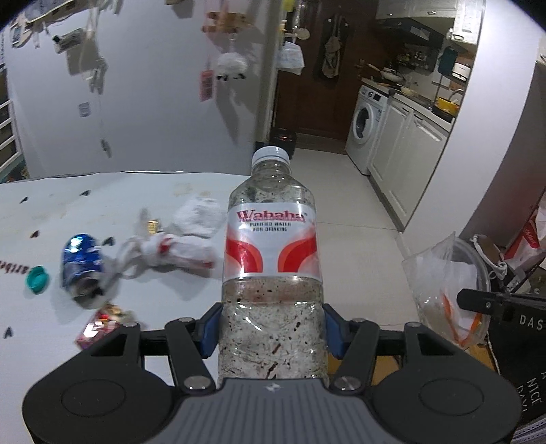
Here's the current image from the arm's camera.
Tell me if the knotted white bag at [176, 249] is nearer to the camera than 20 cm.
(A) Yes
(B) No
B

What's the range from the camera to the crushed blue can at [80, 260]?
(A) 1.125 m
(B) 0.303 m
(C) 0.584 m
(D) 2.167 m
B

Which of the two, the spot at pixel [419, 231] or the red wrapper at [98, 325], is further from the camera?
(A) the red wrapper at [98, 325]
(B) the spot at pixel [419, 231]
B

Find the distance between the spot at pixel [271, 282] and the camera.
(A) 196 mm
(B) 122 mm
B

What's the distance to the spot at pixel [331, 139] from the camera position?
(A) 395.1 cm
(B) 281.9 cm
B

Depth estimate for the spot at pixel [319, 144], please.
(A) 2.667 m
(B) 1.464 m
A

